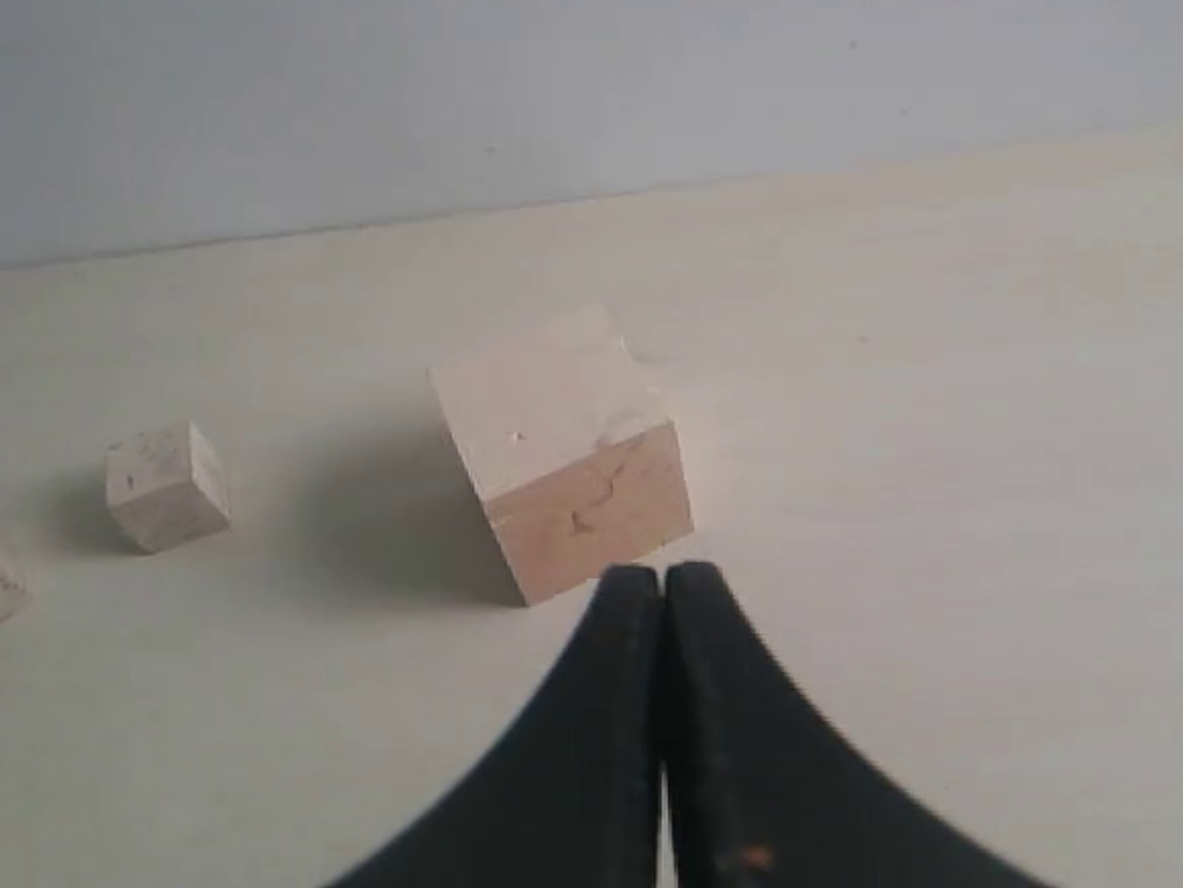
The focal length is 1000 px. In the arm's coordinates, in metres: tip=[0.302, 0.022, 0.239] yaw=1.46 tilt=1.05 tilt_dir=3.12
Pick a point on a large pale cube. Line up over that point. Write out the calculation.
Large pale cube: at (560, 449)
Going straight down, the gripper lands: below the picture
Error right in the picture ≈ -0.060 m
Error up in the picture ≈ 0.167 m
Picture right, in the arm's axes = (cos(yaw), sin(yaw)) = (cos(1.46), sin(1.46)) = (0.111, 0.994)
Picture up, in the arm's axes = (-sin(yaw), cos(yaw)) = (-0.994, 0.111)
Move = error right × picture right + error up × picture up = -0.060 × (0.111, 0.994) + 0.167 × (-0.994, 0.111) = (-0.173, -0.041) m
Goal = tip + move = (0.302, 0.022) + (-0.173, -0.041) = (0.129, -0.019) m
Distance to move = √((-0.173)² + (-0.041)²) = 0.178 m
Lined up before the move (within 0.02 m)? 0.178 ≥ 0.02, so no
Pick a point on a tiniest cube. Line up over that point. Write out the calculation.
Tiniest cube: at (170, 487)
Going straight down, the gripper lands: below the picture
Error right in the picture ≈ -0.250 m
Error up in the picture ≈ 0.195 m
Picture right, in the arm's axes = (cos(yaw), sin(yaw)) = (cos(1.46), sin(1.46)) = (0.111, 0.994)
Picture up, in the arm's axes = (-sin(yaw), cos(yaw)) = (-0.994, 0.111)
Move = error right × picture right + error up × picture up = -0.250 × (0.111, 0.994) + 0.195 × (-0.994, 0.111) = (-0.222, -0.227) m
Goal = tip + move = (0.302, 0.022) + (-0.222, -0.227) = (0.080, -0.205) m
Distance to move = √((-0.222)² + (-0.227)²) = 0.318 m
Lined up before the move (within 0.02 m)? 0.318 ≥ 0.02, so no
